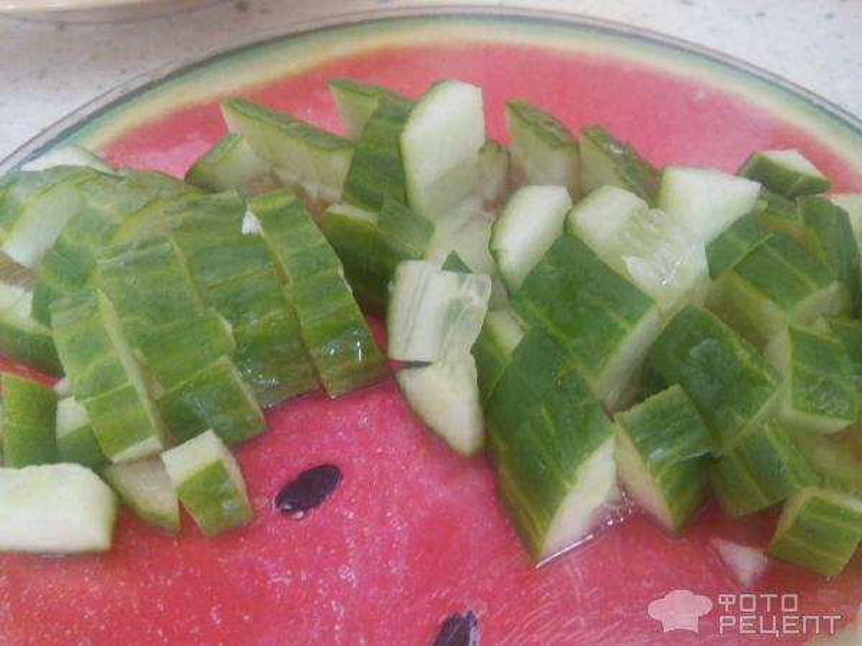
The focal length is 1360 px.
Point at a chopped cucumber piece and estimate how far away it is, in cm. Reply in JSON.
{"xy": [589, 315], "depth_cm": 22.4}
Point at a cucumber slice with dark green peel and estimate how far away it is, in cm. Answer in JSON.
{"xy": [556, 467], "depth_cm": 21.9}
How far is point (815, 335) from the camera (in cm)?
22.1
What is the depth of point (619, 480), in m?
0.229
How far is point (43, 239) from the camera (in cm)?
25.5
